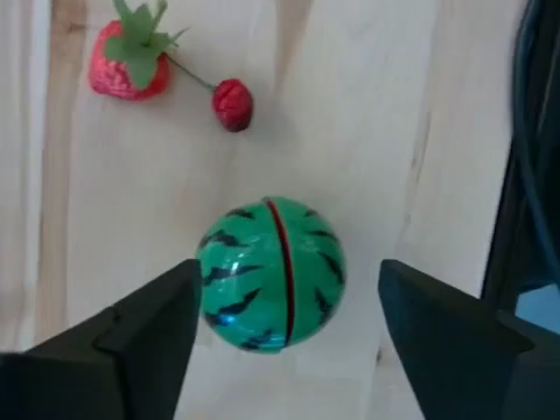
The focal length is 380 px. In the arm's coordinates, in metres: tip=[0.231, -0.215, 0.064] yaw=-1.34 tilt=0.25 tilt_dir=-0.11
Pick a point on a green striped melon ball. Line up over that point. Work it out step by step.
Green striped melon ball: pixel (270, 274)
Spot straight below the gripper: (289, 262)
Offset right in the image: about -0.007 m
Offset up in the image: about -0.003 m
Image right, in the arm's axes = (cos(yaw), sin(yaw)) = (cos(-1.34), sin(-1.34)) = (0.229, -0.973)
Image up, in the arm's axes = (-sin(yaw), cos(yaw)) = (0.973, 0.229)
Move = offset right * image right + offset up * image up = -0.007 * (0.229, -0.973) + (-0.003) * (0.973, 0.229) = (-0.005, 0.006) m
Target = tip + move = (0.231, -0.215) + (-0.005, 0.006) = (0.226, -0.209) m
Distance to move = sqrt((-0.005)^2 + 0.006^2) = 0.008 m
Already lined up (within 0.02 m)? 0.008 < 0.02, so yes
